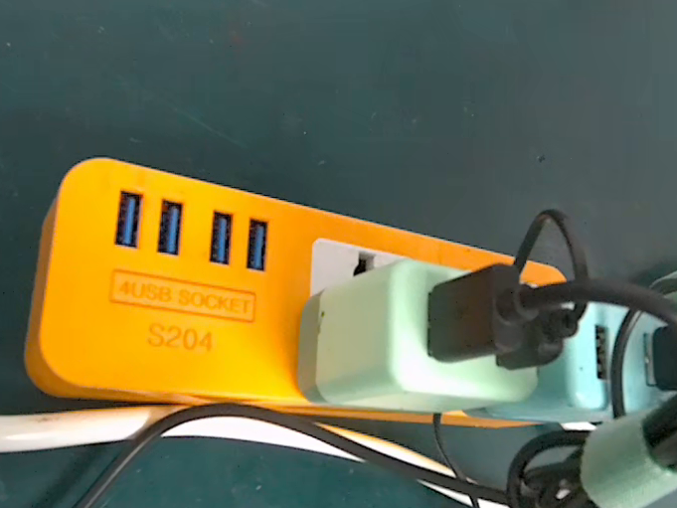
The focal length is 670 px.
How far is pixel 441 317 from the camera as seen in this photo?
13.0cm

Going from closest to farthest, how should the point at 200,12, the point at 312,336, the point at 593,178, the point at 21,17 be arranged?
the point at 312,336
the point at 21,17
the point at 200,12
the point at 593,178

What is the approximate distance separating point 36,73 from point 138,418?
0.086 m

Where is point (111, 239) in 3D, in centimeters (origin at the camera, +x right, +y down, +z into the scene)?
(-4.9, -0.3, 15.0)

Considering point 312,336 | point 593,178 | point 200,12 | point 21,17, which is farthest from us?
point 593,178

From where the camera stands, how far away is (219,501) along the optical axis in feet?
0.586

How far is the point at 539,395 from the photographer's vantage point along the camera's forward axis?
0.495 ft

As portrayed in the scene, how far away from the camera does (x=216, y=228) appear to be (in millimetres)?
160

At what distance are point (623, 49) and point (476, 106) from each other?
10.4cm

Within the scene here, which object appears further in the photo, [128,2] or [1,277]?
[128,2]

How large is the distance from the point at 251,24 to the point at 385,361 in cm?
12.5

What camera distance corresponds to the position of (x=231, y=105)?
0.204 m

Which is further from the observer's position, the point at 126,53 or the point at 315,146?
the point at 315,146

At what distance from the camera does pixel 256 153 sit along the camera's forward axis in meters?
0.205

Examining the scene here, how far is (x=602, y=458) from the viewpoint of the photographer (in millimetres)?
119

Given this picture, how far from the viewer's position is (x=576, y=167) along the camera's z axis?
27.4 cm

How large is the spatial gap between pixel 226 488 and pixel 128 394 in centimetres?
4.5

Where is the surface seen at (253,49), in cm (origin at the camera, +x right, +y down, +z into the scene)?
(-2.5, -5.8, 21.2)

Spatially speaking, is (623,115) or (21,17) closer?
(21,17)

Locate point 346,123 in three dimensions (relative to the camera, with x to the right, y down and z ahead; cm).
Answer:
(0.3, -3.9, 22.3)

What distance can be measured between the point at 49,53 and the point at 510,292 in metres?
0.134

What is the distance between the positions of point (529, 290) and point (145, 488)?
110 millimetres

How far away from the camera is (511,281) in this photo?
124 mm
